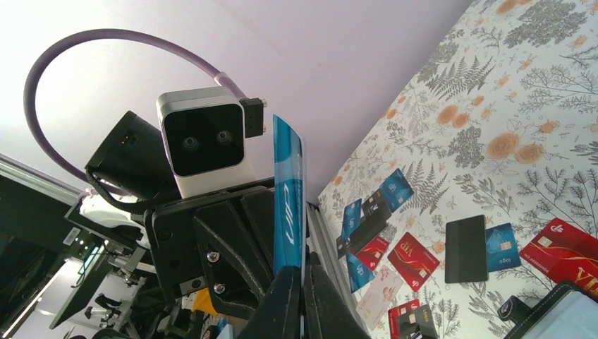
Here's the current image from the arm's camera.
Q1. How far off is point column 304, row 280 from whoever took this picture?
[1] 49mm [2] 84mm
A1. [2]

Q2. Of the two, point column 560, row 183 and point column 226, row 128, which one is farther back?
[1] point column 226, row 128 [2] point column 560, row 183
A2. [2]

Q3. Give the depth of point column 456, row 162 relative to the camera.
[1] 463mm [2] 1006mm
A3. [1]

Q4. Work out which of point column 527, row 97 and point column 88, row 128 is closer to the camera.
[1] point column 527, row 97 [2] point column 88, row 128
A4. [1]

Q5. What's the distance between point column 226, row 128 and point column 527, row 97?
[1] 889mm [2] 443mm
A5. [2]

